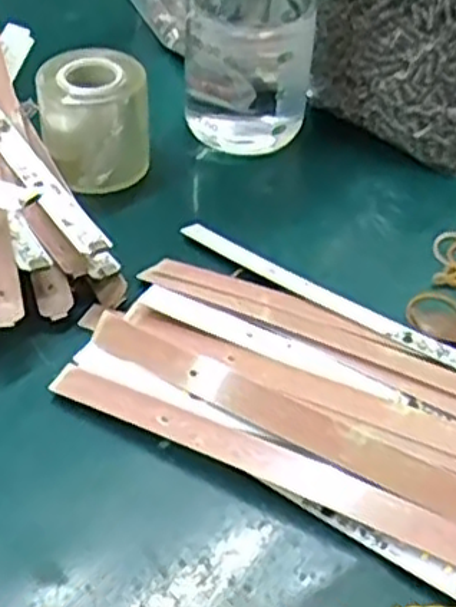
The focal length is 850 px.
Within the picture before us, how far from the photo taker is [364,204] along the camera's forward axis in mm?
529

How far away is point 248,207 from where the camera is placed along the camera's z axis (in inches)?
21.33

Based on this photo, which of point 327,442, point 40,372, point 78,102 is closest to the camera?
point 327,442

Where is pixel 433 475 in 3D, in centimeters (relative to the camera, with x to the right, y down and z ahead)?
(8.3, 7.0, 34.7)

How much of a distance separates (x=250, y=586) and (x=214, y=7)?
341 mm

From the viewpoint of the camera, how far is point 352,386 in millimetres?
390

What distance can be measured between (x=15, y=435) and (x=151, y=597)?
10.2cm

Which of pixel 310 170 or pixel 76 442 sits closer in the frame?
pixel 76 442

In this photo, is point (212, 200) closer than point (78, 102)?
No

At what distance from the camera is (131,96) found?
19.26 inches

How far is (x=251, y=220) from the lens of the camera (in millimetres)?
540

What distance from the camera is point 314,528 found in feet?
1.162

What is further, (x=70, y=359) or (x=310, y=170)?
(x=310, y=170)

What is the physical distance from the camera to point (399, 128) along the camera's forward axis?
0.542m

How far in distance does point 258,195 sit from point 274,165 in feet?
0.085

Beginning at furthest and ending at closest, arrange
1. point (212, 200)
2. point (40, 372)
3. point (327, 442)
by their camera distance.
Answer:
point (212, 200), point (40, 372), point (327, 442)

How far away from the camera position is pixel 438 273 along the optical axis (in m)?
0.466

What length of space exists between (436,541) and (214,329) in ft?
0.471

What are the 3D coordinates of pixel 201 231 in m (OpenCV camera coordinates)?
(-0.015, -0.041, 0.483)

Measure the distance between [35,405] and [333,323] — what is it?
15.1cm

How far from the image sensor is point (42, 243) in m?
0.440

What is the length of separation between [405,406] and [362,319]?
6.6 cm

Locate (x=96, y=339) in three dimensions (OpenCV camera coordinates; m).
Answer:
(-0.065, 0.018, 0.420)
